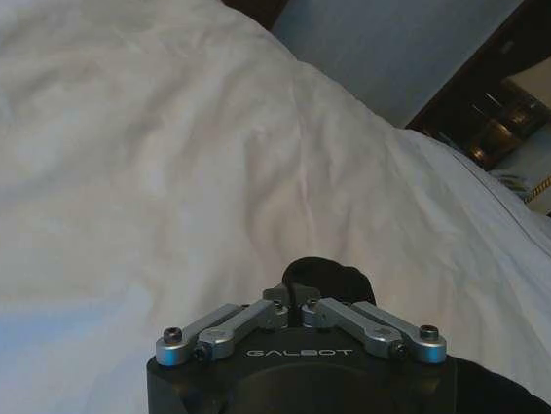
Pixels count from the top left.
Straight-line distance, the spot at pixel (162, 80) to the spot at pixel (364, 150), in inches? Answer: About 19.9in, straight-line.
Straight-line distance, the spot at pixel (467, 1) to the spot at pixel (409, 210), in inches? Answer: About 115.4in, straight-line.
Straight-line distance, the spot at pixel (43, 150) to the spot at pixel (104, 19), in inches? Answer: About 13.3in, straight-line.
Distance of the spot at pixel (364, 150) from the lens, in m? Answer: Somewhere near 0.880m.
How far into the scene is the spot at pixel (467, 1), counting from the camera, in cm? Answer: About 292.9cm.
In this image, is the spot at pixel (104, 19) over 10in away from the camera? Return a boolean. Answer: True
